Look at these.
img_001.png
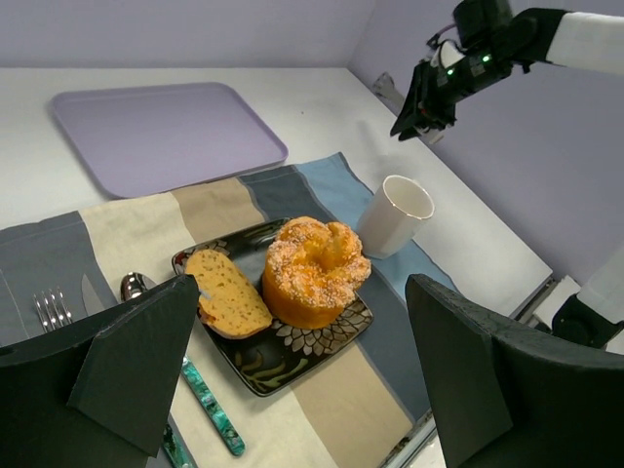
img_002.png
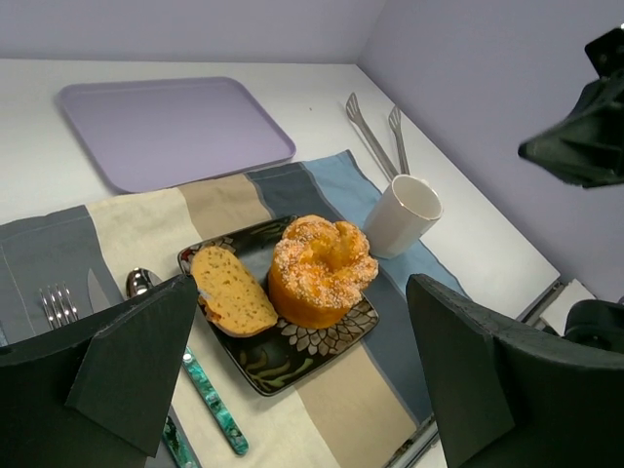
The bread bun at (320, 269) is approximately 0.110 m in width.
